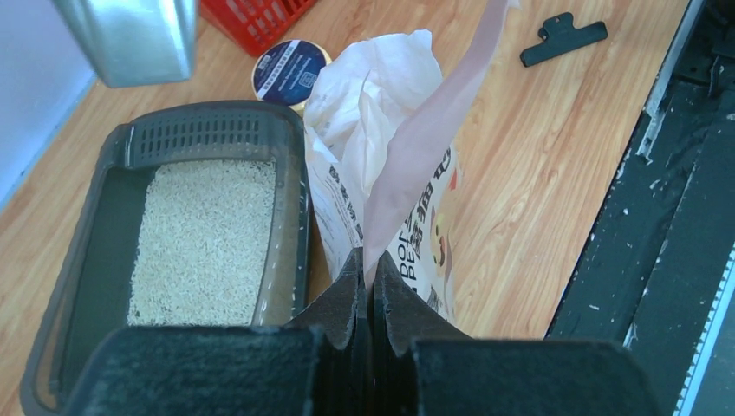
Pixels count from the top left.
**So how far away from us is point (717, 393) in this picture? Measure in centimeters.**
33.1

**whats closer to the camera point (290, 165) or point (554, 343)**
point (554, 343)

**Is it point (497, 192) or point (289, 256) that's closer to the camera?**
point (289, 256)

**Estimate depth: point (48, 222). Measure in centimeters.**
51.3

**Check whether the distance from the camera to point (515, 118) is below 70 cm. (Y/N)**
Y.

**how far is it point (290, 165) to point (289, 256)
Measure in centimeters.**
9.3

